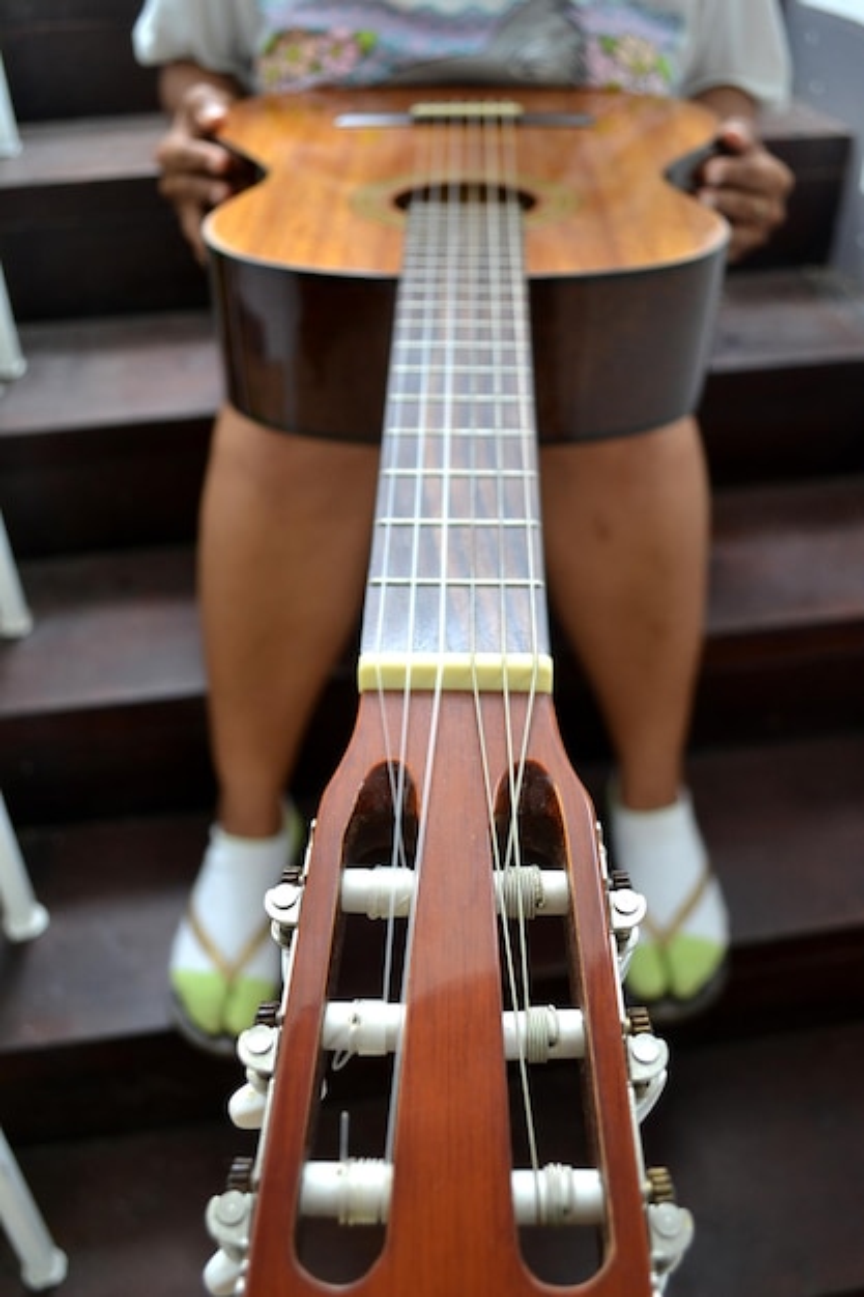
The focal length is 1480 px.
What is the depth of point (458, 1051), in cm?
28.5
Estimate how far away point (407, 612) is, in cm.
35.6
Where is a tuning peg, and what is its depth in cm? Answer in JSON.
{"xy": [666, 1225], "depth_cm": 27.1}
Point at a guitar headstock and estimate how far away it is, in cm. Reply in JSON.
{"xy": [452, 1045], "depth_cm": 28.5}
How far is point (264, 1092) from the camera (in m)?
0.285
